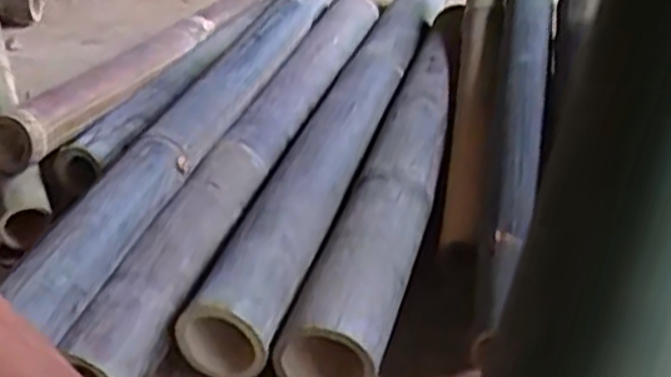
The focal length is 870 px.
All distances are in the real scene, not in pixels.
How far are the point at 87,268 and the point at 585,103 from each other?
495mm

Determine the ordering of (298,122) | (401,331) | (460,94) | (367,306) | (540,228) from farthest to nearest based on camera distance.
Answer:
1. (460,94)
2. (298,122)
3. (401,331)
4. (367,306)
5. (540,228)

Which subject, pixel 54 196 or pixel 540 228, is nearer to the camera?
pixel 540 228

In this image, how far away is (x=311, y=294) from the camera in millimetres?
698

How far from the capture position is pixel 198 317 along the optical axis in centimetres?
68.6

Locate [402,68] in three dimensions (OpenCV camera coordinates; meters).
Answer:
(0.085, -0.153, 1.104)

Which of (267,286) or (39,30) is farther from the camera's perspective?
(39,30)

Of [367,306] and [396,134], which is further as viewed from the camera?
[396,134]

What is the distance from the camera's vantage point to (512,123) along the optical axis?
3.341ft

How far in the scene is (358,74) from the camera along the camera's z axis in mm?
1043

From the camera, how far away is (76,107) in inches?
36.83

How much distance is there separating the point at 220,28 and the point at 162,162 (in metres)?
0.497

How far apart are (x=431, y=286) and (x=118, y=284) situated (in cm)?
31.7

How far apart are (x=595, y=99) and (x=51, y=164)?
2.487ft

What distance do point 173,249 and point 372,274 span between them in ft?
0.585

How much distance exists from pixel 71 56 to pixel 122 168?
586 millimetres

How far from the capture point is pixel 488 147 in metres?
1.275

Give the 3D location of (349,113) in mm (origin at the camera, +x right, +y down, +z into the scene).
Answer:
(16, -84, 970)

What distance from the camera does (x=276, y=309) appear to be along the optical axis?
69.8cm

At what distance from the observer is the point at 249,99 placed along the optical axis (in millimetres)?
981

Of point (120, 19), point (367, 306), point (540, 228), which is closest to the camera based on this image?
point (540, 228)

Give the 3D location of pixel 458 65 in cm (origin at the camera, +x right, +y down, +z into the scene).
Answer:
(18.1, -18.0, 127.3)

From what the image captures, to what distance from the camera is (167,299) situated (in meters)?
0.708
